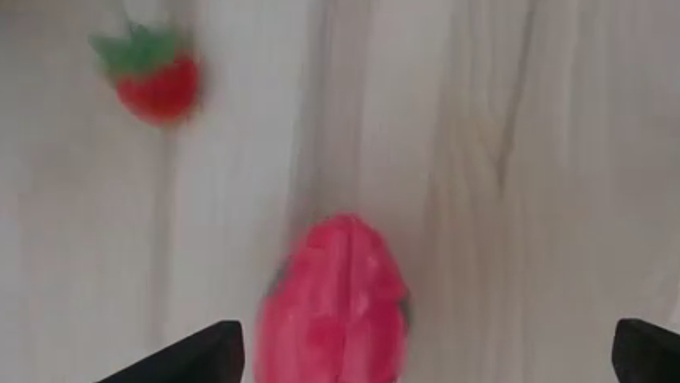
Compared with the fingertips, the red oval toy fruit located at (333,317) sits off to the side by 1 inch to the left.
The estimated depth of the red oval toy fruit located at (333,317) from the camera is 6 inches.
